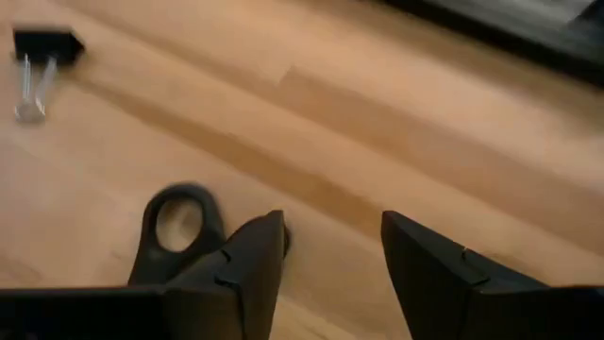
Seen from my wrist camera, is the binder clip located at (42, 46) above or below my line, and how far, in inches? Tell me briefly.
2.4 inches up relative to the gripper axis.

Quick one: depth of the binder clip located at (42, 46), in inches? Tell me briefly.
Depth: 7.0 inches.

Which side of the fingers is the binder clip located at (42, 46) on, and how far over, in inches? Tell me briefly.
6.6 inches left, approximately.

